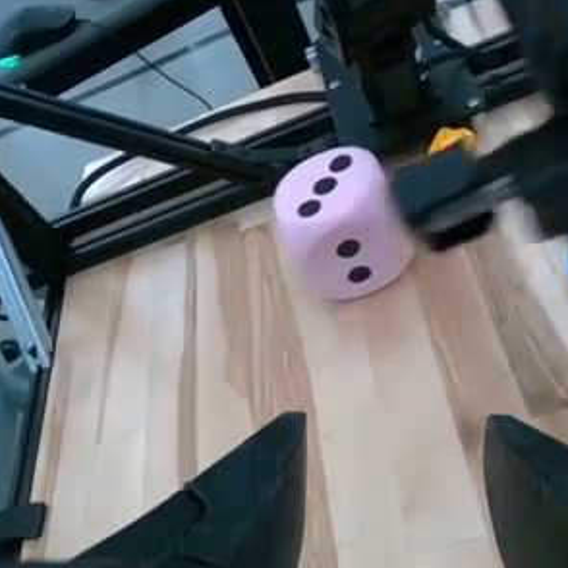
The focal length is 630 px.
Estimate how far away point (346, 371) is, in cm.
43.6
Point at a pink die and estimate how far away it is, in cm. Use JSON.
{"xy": [335, 213], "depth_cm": 41.2}
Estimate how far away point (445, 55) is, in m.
0.539
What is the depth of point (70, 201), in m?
0.661
